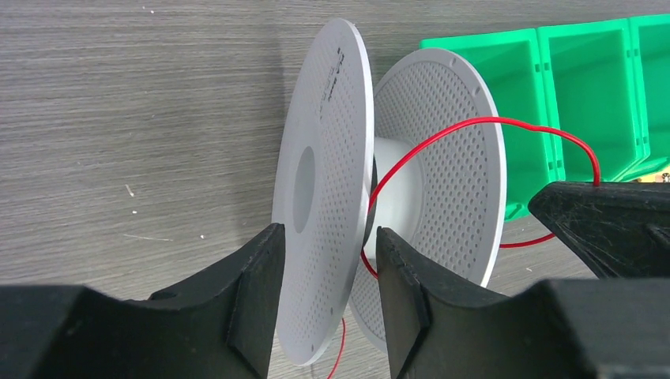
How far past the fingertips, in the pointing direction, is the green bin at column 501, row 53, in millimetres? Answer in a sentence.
The remaining forward travel before the fingers are even with the green bin at column 501, row 53 is 224 mm.
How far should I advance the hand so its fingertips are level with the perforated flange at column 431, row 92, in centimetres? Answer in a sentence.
The forward distance from the fingertips along the gripper's axis to the perforated flange at column 431, row 92 is 8.6 cm.
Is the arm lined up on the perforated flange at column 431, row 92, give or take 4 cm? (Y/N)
N.
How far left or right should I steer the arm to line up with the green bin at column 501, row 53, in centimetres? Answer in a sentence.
The lateral move that lines the hand up with the green bin at column 501, row 53 is 16.0 cm right.
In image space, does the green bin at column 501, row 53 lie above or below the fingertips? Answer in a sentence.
In the photo, the green bin at column 501, row 53 is above the fingertips.
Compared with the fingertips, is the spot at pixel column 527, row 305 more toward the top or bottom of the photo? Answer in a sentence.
The spot at pixel column 527, row 305 is nearer the bottom of the photo than the fingertips.
